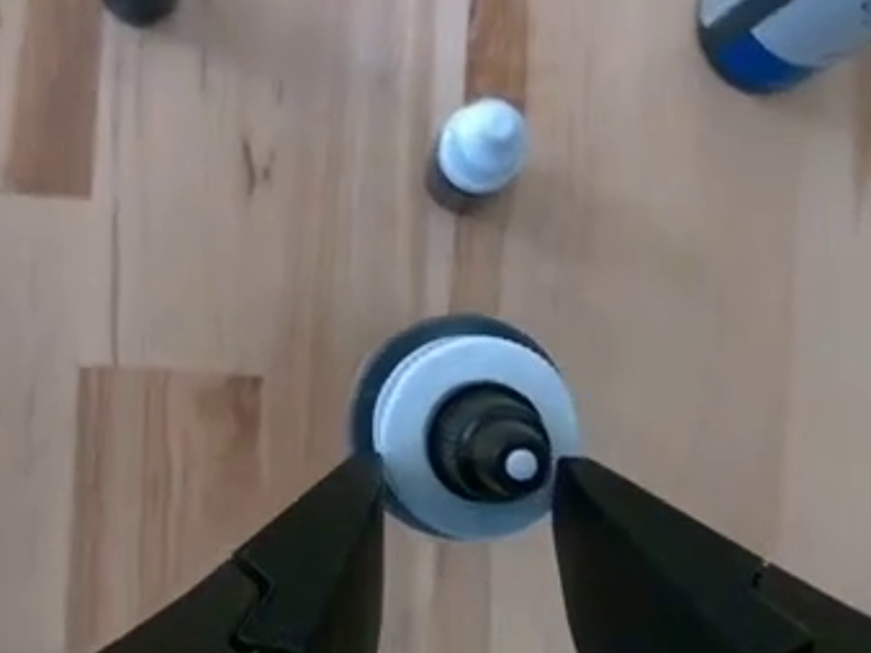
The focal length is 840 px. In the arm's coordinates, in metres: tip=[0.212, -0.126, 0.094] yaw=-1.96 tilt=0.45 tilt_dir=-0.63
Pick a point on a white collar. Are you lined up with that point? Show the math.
White collar: at (404, 430)
Going straight down, the gripper lands at: (483, 500)
Error right in the image: about -0.010 m
Error up in the image: about 0.010 m
Image right, in the arm's axes = (cos(yaw), sin(yaw)) = (cos(-1.96), sin(-1.96)) = (-0.379, -0.925)
Image up, in the arm's axes = (-sin(yaw), cos(yaw)) = (0.925, -0.379)
Move = error right * image right + error up * image up = -0.010 * (-0.379, -0.925) + 0.010 * (0.925, -0.379) = (0.013, 0.005) m
Target = tip + move = (0.212, -0.126) + (0.013, 0.005) = (0.225, -0.121) m
Distance to move = sqrt(0.013^2 + 0.005^2) = 0.014 m
Lined up (within 0.02 m)? 0.014 < 0.02, so yes
